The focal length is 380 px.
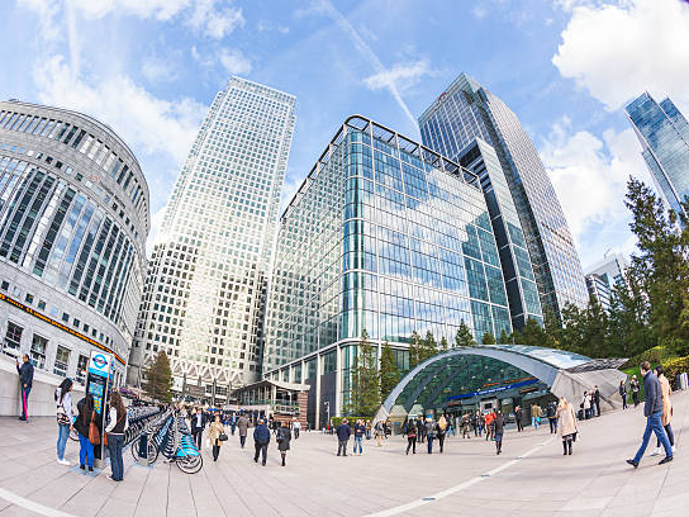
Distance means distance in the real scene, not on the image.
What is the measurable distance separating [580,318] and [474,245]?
30798 mm

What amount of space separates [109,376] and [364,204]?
51760 mm

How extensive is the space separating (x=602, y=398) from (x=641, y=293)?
83.3 ft

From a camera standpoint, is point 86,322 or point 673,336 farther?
point 86,322

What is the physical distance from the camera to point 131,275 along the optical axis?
77.0 metres

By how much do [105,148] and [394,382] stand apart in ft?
199

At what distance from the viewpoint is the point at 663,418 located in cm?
788

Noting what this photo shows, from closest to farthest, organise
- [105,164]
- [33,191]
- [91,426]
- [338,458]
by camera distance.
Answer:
[91,426] < [338,458] < [33,191] < [105,164]

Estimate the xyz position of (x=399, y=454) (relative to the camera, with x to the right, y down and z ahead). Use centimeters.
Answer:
(303, 1073, 2085)

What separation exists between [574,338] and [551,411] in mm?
29088

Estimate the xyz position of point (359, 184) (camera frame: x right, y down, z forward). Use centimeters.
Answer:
(235, -1179, 6039)

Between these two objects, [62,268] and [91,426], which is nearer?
[91,426]

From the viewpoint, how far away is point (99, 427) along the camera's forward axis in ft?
29.5

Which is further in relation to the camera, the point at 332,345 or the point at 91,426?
the point at 332,345

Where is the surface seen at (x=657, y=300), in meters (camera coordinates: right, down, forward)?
(21.67, 2.93, 26.37)

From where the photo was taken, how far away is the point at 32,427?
13324mm

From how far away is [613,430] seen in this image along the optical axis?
1507 centimetres

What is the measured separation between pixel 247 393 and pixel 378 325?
36555mm

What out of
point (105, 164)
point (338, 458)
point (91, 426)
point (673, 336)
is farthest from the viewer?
point (105, 164)

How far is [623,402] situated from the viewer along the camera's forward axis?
73.0 feet

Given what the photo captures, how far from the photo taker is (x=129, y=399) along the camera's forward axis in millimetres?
62723

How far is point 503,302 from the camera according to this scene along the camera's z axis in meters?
74.7

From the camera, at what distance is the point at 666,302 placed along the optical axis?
83.3 ft
